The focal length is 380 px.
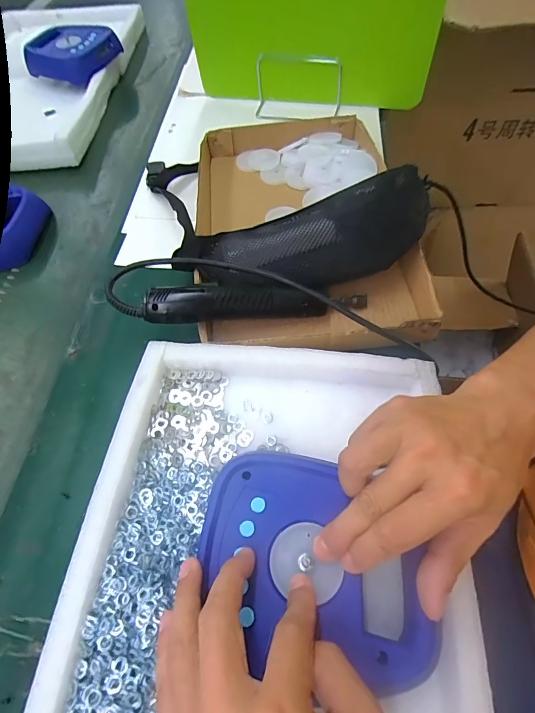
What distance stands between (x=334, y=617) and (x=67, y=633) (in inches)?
7.37

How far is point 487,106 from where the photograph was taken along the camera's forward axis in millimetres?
797

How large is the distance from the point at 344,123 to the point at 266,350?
44.3 cm

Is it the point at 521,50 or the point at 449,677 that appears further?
the point at 521,50

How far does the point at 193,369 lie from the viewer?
390 mm

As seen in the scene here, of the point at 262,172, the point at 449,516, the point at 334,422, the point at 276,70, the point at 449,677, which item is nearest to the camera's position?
the point at 449,516

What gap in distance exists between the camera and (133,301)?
47.8 cm

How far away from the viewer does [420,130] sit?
85.2cm

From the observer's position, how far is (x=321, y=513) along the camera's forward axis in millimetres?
286

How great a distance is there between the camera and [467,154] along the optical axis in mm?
900

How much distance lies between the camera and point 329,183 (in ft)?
1.814

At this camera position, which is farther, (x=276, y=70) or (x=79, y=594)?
(x=276, y=70)

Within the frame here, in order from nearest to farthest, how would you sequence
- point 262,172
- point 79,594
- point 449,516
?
point 449,516 < point 79,594 < point 262,172

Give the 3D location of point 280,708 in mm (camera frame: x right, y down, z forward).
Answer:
(6, 158, 169)

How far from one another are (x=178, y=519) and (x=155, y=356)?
156mm

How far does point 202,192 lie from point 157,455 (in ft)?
1.271

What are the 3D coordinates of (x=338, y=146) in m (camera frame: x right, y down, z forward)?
(0.108, -0.323, 0.573)

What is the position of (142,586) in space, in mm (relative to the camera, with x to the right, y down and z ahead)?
(-95, 176, 287)

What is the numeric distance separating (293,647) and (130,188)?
2.101 feet

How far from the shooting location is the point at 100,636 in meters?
0.270

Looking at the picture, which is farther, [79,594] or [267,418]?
[267,418]

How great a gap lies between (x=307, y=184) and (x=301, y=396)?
35.3 centimetres

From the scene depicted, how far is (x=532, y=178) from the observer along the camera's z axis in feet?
3.058
